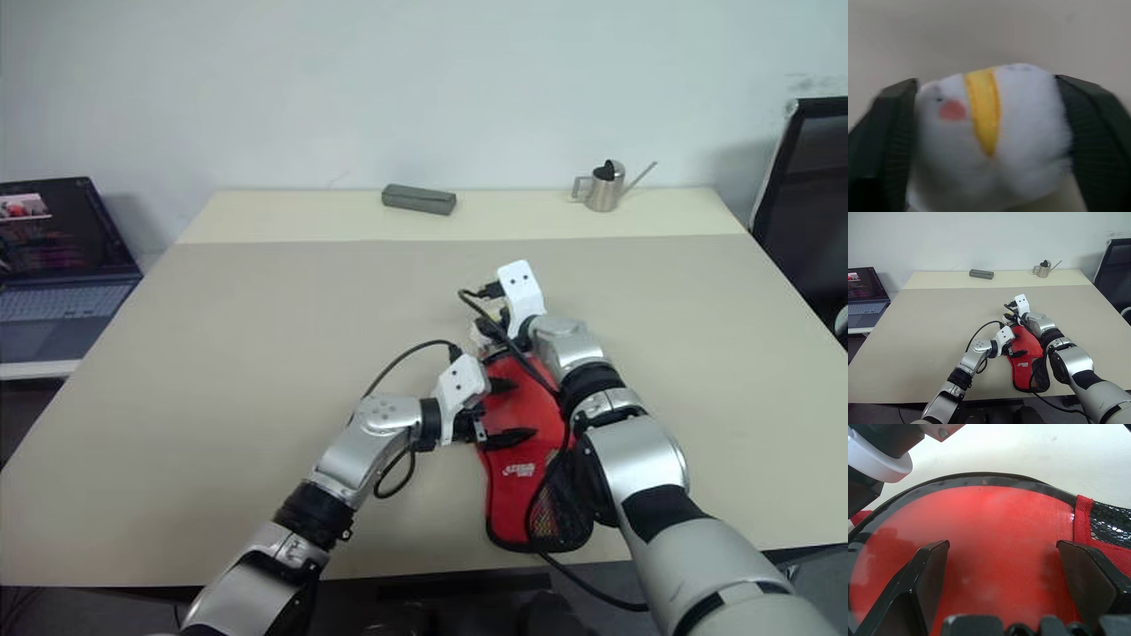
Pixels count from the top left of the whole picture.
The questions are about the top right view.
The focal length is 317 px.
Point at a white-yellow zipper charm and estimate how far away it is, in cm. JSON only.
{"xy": [988, 138], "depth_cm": 8.2}
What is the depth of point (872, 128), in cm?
7.0
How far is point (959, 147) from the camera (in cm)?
8.1
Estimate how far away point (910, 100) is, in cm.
8.5
